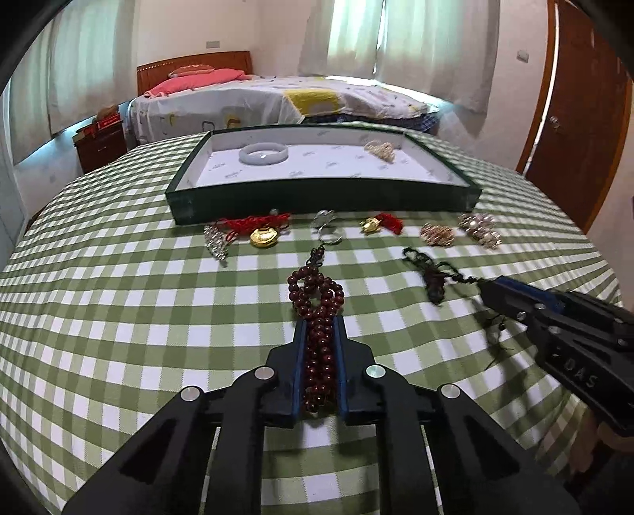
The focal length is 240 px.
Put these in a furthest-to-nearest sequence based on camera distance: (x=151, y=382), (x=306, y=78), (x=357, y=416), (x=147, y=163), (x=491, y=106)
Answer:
1. (x=306, y=78)
2. (x=491, y=106)
3. (x=147, y=163)
4. (x=151, y=382)
5. (x=357, y=416)

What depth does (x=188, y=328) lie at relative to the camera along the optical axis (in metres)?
0.13

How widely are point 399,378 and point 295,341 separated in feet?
0.15

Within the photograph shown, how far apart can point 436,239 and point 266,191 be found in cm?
15.2

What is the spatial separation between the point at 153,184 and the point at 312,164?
8.46 inches

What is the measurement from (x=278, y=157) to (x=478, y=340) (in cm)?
29.6

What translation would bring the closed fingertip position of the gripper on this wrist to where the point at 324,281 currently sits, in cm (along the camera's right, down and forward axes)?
(0.2, -2.5, 1.0)

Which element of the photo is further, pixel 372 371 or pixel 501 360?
pixel 501 360

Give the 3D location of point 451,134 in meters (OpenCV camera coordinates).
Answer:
(0.964, -0.971, 1.419)

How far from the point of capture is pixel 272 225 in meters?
0.19

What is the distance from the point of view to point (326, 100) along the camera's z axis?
0.62 meters

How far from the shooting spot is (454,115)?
1316 millimetres

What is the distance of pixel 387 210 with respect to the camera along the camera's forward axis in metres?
0.23

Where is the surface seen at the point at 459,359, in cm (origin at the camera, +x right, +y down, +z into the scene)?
(8.5, 5.8, 12.3)

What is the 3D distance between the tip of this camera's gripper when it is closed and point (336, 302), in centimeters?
1.7

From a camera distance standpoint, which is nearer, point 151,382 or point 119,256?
point 151,382

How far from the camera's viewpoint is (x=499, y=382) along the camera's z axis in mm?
109

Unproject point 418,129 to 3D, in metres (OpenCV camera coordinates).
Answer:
(0.618, -0.857, 1.275)

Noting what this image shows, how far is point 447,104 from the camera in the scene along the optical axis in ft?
4.27

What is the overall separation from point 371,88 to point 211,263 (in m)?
1.52

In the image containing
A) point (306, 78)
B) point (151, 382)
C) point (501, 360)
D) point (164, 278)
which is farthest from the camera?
point (306, 78)

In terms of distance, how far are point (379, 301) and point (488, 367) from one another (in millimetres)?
88

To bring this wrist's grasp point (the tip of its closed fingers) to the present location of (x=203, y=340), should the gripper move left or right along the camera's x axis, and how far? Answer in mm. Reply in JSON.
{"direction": "left", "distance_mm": 67}

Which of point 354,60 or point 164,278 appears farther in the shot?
point 354,60

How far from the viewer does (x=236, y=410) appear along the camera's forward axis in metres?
0.06

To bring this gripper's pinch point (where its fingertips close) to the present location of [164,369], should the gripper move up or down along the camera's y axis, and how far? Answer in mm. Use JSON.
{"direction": "down", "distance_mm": 23}

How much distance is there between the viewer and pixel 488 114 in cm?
114.6
